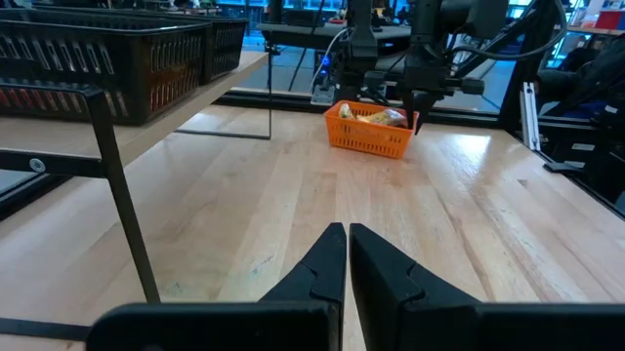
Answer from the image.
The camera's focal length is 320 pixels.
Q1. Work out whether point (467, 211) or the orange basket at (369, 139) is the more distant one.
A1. The orange basket at (369, 139).

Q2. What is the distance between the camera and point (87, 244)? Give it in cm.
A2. 31.1 centimetres.

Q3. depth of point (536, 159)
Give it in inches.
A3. 22.4 inches.

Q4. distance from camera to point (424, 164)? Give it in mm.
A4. 519 millimetres.

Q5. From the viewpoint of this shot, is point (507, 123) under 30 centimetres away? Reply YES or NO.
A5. NO.

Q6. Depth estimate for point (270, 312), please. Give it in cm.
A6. 3.5 centimetres.

